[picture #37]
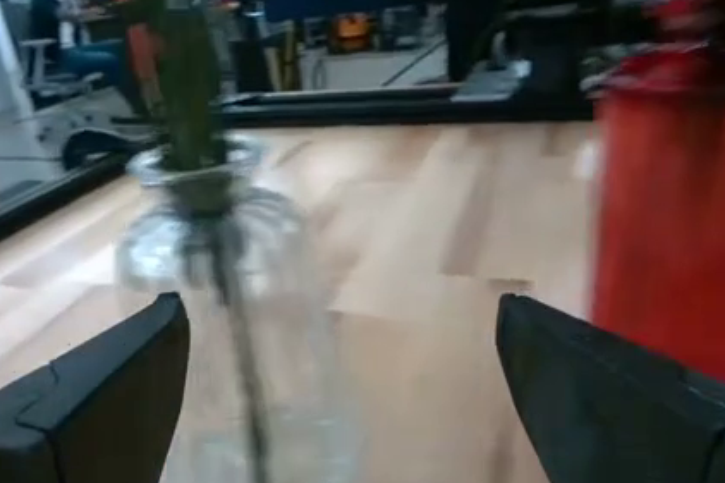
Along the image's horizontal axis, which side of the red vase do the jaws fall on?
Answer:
left
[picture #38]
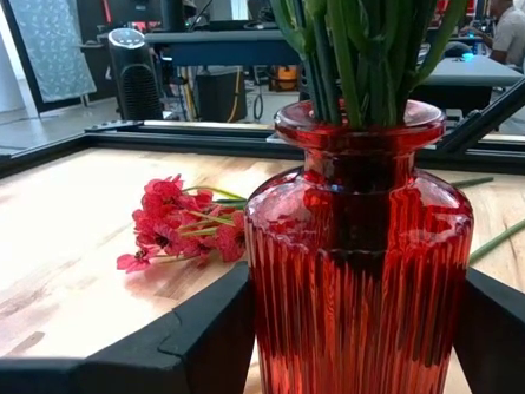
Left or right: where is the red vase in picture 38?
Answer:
right
